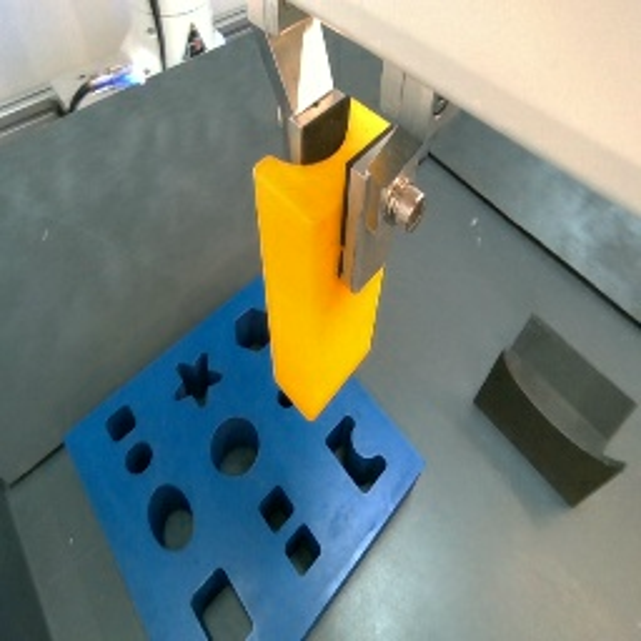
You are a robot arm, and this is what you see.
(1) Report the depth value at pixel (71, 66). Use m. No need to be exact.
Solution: Estimated at 0.63 m.
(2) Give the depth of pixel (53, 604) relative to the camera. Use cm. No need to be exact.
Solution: Close to 33 cm.
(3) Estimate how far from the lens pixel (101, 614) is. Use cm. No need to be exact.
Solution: It's 32 cm away.
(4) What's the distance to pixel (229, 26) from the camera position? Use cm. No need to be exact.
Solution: Looks like 80 cm.
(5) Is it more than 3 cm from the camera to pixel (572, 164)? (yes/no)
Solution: Yes
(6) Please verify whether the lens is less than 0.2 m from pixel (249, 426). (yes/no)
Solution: No
